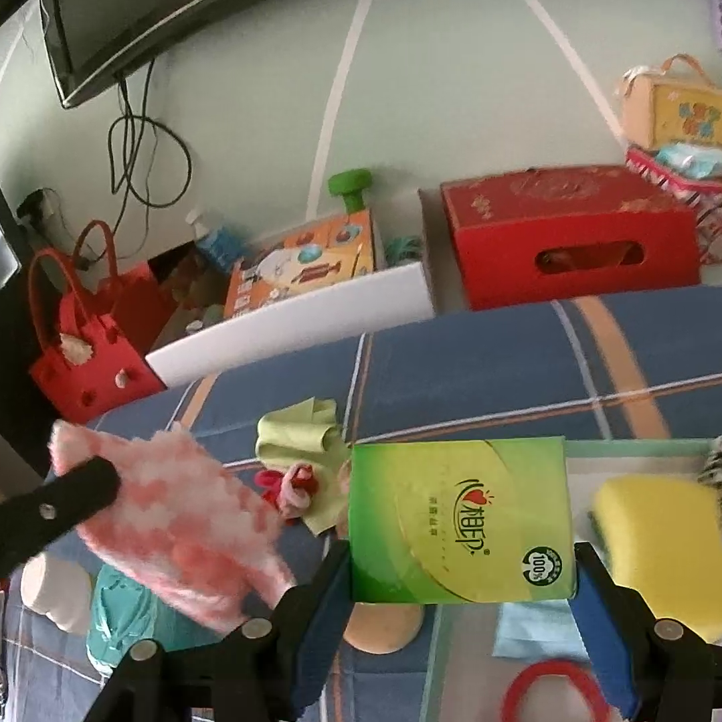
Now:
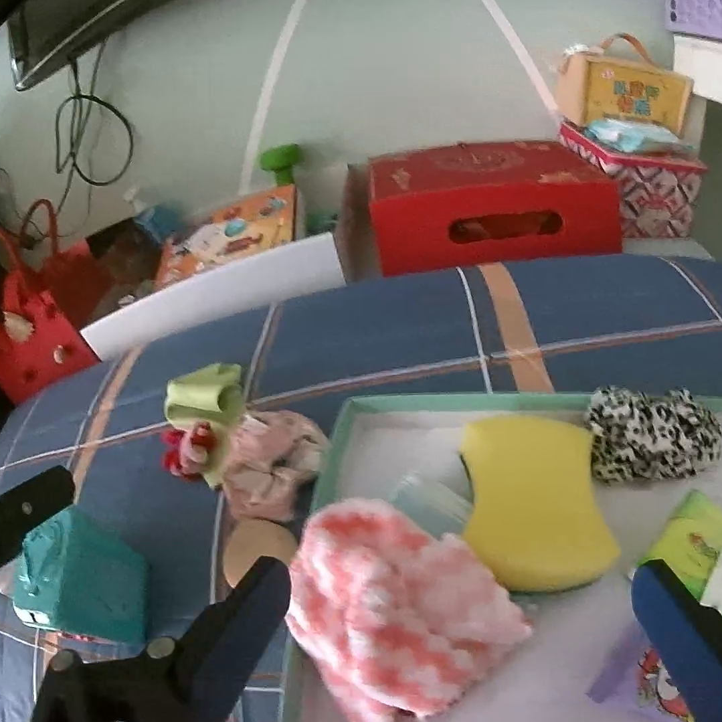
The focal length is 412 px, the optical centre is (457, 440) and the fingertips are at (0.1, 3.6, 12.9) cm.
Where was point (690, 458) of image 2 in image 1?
out of view
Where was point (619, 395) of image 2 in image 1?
out of view
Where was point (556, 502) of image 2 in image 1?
[696, 559]
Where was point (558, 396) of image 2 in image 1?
[679, 442]
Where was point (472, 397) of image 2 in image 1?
[595, 443]
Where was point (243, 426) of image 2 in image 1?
[349, 469]
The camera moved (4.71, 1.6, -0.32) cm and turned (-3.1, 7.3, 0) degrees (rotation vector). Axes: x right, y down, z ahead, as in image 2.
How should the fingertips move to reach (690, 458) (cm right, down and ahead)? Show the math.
In image 1: out of view, so can't triangulate
Depth ≈ 21.5 cm
Right of the camera ≈ 13.8 cm
Down from the camera ≈ 1.1 cm
From the fingertips = (right, down, depth) − fingertips = (13.8, 1.1, 21.5) − (0.1, 3.6, 12.9) = (13.7, -2.5, 8.6) cm
Is that point where the fingertips would close? no
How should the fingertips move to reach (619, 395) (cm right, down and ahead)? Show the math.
In image 1: out of view, so can't triangulate
Depth ≈ 22.4 cm
Right of the camera ≈ 9.4 cm
Down from the camera ≈ -2.6 cm
From the fingertips = (right, down, depth) − fingertips = (9.4, -2.6, 22.4) − (0.1, 3.6, 12.9) = (9.3, -6.2, 9.5) cm
Is that point where the fingertips would close? no
